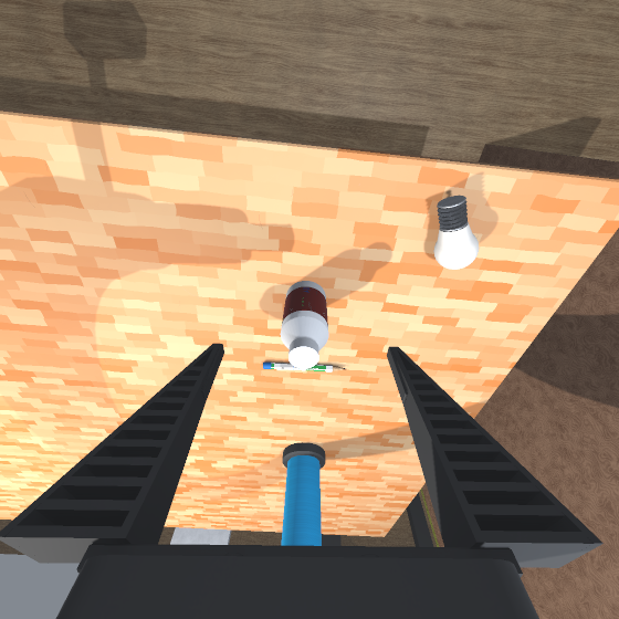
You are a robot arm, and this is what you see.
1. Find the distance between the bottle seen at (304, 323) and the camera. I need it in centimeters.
27.2 centimeters
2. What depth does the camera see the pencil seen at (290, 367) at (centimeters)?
41.1 centimeters
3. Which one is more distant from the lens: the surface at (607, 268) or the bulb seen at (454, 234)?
The surface at (607, 268)
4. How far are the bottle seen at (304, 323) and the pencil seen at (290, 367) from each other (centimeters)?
16.0 centimeters
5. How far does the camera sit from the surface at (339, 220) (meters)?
0.293 meters
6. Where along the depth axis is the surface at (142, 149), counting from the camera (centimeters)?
25.7 centimeters
